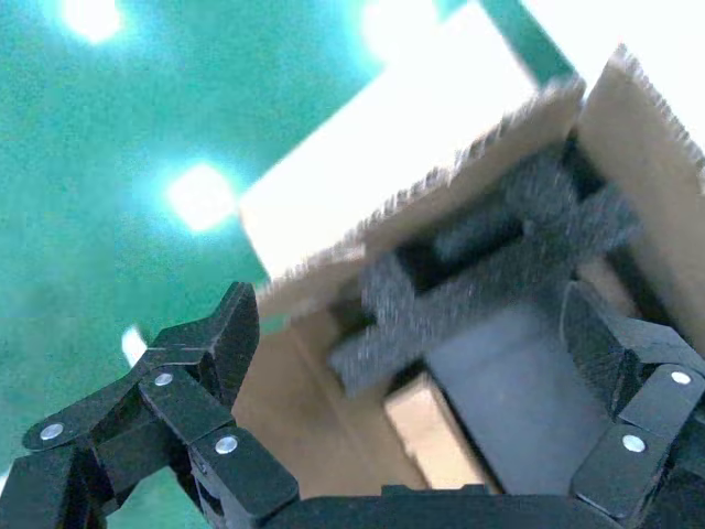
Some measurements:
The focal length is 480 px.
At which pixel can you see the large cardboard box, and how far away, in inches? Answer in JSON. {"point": [674, 187], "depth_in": 8.3}
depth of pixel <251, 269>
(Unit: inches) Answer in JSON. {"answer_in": 19.0}
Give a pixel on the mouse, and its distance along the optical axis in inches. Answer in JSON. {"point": null, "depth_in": null}
